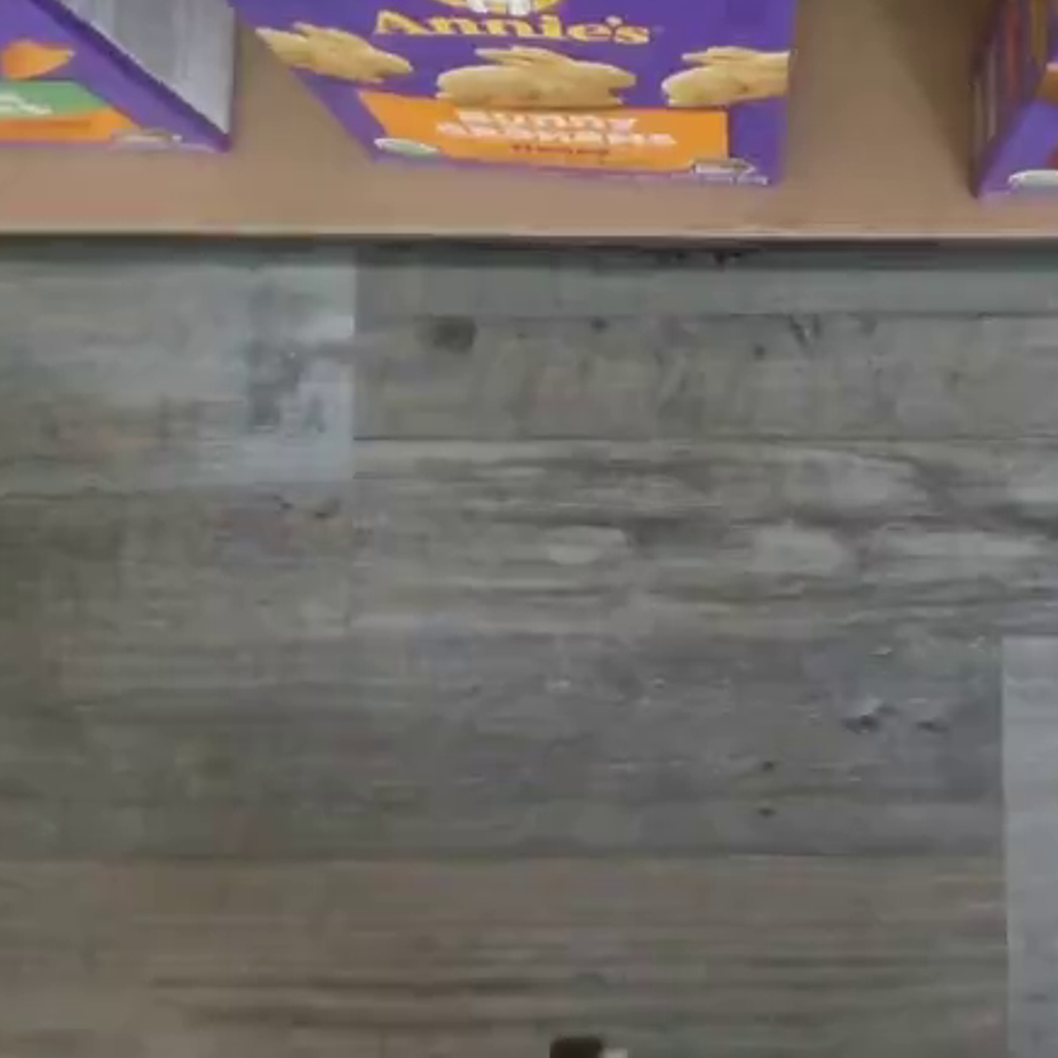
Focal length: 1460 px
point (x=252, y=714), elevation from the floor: 0.0 cm.
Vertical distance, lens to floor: 55.8 cm.
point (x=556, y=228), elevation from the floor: 6.6 cm.
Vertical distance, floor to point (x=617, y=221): 6.6 cm.
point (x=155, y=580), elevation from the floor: 0.0 cm.
